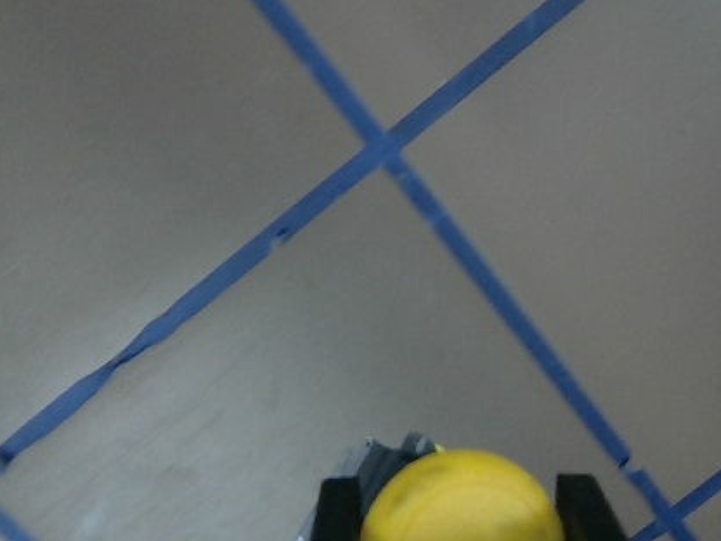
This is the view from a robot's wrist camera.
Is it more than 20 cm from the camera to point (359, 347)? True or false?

true

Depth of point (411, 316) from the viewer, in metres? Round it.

approximately 0.37 m

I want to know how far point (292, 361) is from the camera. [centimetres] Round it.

approximately 37 cm

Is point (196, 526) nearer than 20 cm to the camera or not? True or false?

false

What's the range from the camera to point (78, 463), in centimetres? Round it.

approximately 37 cm

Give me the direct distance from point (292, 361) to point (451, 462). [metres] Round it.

approximately 0.22 m

